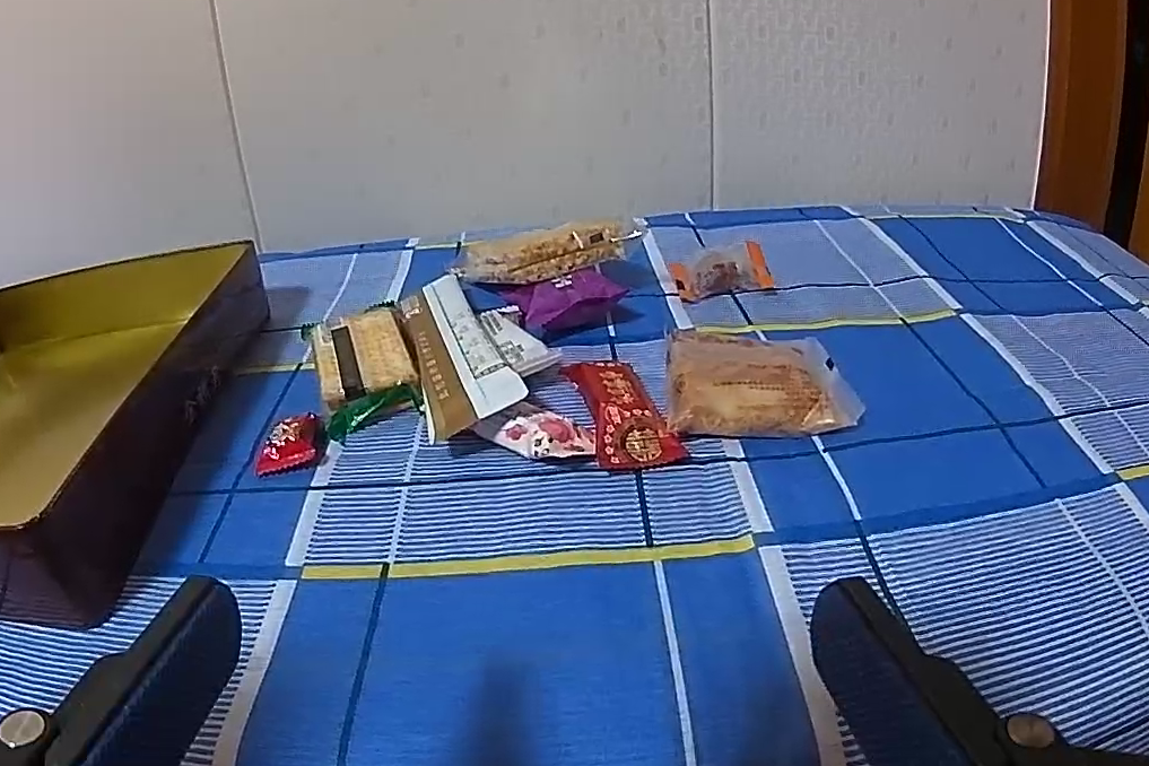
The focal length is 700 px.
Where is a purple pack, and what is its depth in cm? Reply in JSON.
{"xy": [566, 299], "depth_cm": 35.7}
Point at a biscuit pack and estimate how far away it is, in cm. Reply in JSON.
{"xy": [364, 355], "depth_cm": 33.9}
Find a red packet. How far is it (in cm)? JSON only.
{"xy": [630, 428], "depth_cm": 27.4}
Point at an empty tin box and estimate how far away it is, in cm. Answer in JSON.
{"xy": [9, 421], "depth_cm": 35.7}
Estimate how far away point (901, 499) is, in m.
0.236
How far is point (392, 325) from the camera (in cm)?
36.5
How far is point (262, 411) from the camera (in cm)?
33.5
